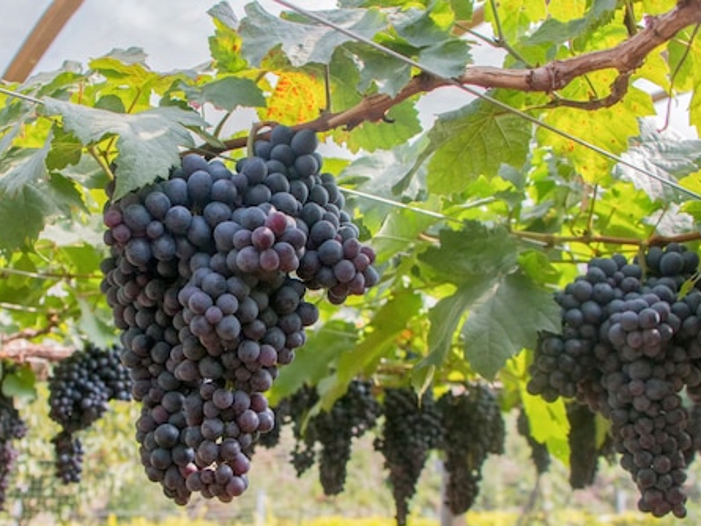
Input: How wide is the yellow leaf at [295, 98], so I know how far to open the claw?
Output: 5.7 centimeters
Input: How long is the grape bunch at [222, 300], measured along its longest visible side?
Output: 25.3 centimeters
Input: Which has the larger depth value, the green leaf at [134, 137] or the yellow leaf at [295, 98]?
Output: the yellow leaf
Input: Roughly how far is the grape bunch at [222, 300] from the yellow leaf at [295, 98] in the actual scene?
Output: 32.7 centimeters
